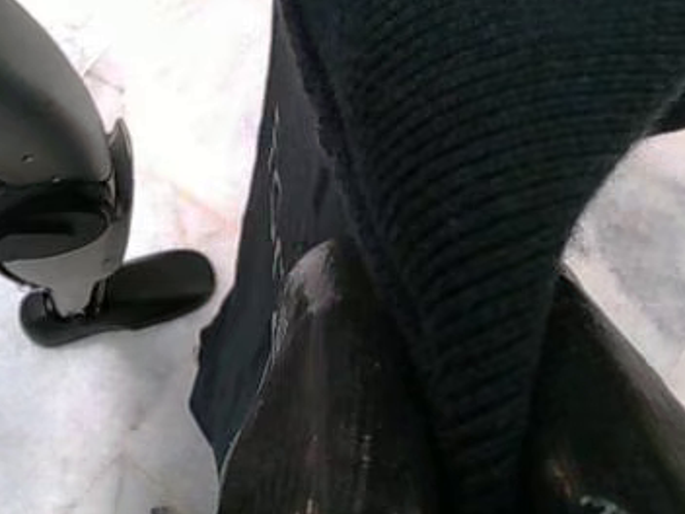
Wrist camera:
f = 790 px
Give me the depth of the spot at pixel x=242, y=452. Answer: Around 6.3 centimeters
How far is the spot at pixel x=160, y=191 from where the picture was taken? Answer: Around 83.9 centimeters
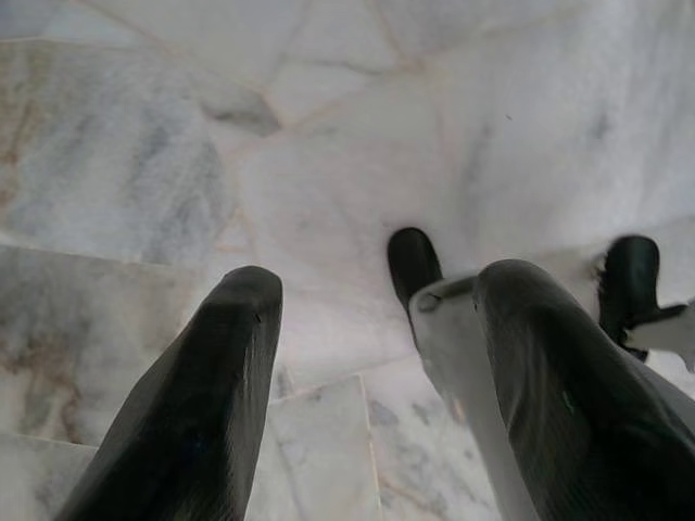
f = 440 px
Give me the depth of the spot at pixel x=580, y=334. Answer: Around 6.9 centimeters
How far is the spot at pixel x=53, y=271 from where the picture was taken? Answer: Around 70.6 centimeters
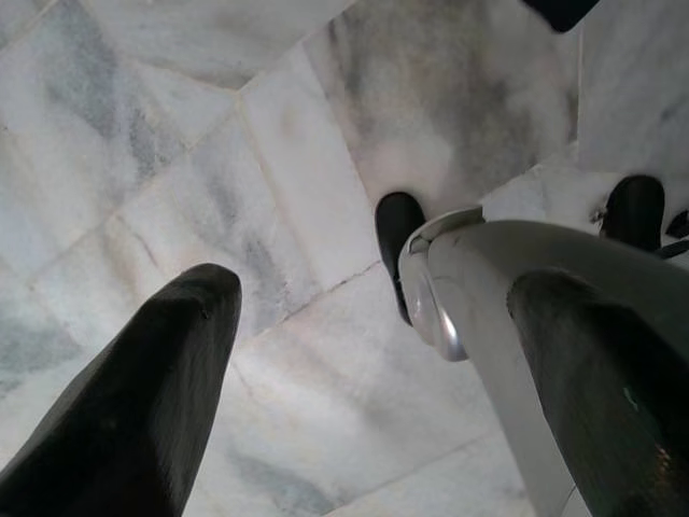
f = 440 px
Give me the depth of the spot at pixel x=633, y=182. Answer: Around 59.7 centimeters
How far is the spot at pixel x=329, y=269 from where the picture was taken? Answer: Around 65.4 centimeters
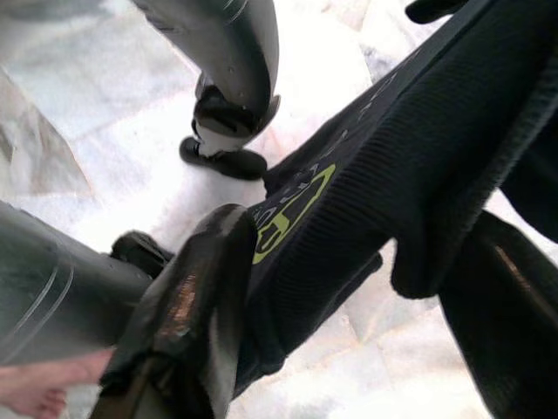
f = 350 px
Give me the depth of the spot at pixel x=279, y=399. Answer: Around 73.5 centimeters
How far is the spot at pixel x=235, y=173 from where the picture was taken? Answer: Around 76.8 centimeters
